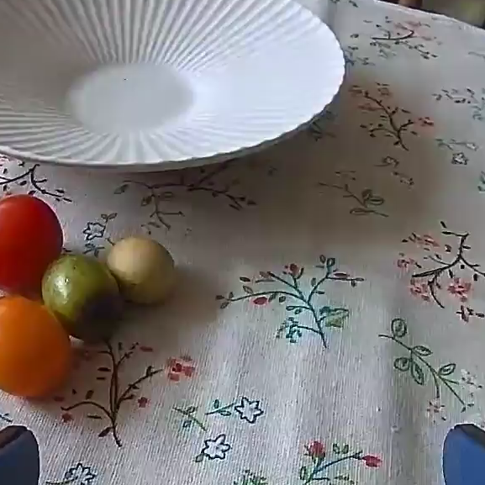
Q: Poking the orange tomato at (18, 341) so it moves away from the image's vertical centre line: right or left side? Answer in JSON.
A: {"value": "right"}
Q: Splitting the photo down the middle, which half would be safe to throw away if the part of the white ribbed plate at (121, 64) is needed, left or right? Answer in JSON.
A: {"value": "right"}
